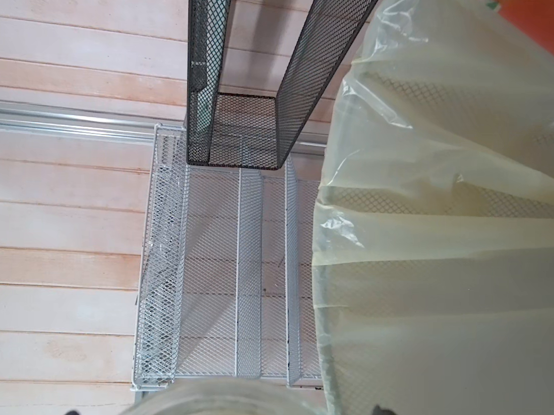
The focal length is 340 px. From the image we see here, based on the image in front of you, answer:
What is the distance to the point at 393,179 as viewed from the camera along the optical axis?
223 millimetres

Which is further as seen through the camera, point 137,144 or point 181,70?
point 137,144

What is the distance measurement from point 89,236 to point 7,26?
29.5 centimetres

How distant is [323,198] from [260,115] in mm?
312

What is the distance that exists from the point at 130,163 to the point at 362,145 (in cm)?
49.3

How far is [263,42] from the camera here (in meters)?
0.482

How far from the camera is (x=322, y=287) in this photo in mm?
223

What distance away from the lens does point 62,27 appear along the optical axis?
438mm

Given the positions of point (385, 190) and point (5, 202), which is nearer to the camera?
point (385, 190)

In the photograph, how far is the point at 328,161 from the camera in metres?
0.224

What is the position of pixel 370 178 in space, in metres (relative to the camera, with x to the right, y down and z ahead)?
(0.056, -0.016, 0.223)

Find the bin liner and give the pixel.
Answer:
(500,280)

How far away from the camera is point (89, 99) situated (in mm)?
553

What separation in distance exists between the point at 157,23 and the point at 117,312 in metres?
0.399

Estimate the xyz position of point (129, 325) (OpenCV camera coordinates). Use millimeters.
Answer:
(-239, 177, 503)

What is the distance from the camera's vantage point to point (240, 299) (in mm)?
535

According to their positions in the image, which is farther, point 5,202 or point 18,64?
point 5,202

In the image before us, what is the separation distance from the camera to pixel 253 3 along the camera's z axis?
0.436 meters
